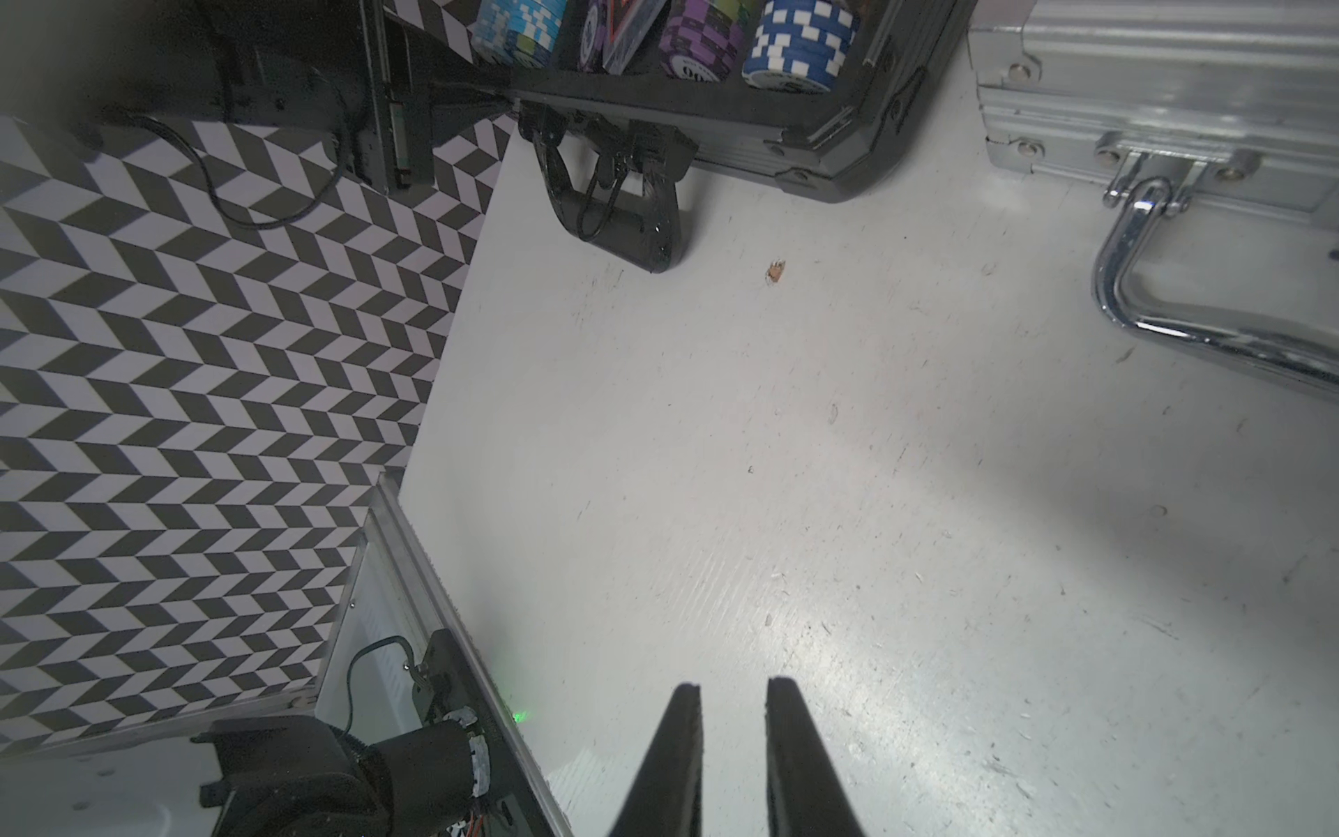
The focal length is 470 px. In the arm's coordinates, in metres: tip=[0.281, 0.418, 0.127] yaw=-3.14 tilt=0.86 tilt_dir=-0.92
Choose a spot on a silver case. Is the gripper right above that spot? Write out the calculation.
Silver case: at (1160, 72)
Spot straight below the gripper: (866, 613)
Offset right in the picture ≈ 0.091 m
Offset up in the picture ≈ 0.132 m
Picture right, in the arm's axes = (cos(yaw), sin(yaw)) = (cos(-3.14), sin(-3.14)) = (-1.000, -0.002)
Picture up, in the arm's axes = (-sin(yaw), cos(yaw)) = (0.002, -1.000)
Move = offset right · picture right + offset up · picture up = 0.091 · (-1.000, -0.002) + 0.132 · (0.002, -1.000) = (-0.091, -0.132) m
Goal = tip + move = (0.281, 0.418) + (-0.091, -0.132) = (0.190, 0.286) m
Length of the move = √((-0.091)² + (-0.132)²) = 0.160 m
Lined up (within 0.02 m)? 0.160 ≥ 0.02, so no
